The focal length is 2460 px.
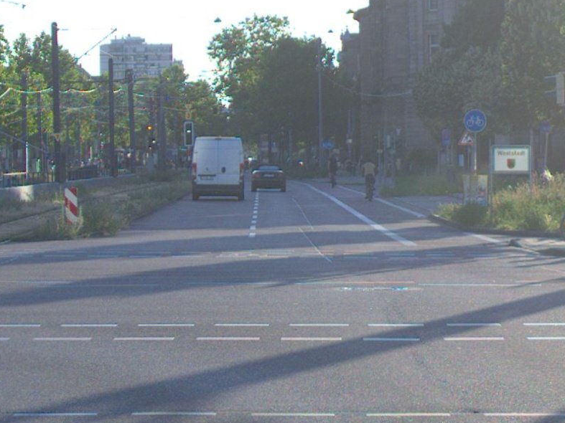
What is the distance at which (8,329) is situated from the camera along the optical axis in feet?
74.4

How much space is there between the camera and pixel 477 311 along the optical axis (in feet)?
81.8

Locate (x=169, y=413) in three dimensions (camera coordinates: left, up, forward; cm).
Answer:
(69, -122, 1502)

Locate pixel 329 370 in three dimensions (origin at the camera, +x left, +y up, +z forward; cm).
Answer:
(-35, -116, 1809)

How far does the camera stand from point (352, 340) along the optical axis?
68.3 ft

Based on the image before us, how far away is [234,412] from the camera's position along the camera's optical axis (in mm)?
15061

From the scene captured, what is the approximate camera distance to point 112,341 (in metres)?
20.7

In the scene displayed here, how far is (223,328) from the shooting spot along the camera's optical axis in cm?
2267

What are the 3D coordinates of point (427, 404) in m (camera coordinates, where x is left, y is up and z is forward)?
(-0.92, -1.22, 15.60)

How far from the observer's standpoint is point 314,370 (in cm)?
1810

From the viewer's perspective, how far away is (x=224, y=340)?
20.8 meters

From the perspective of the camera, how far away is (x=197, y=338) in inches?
841
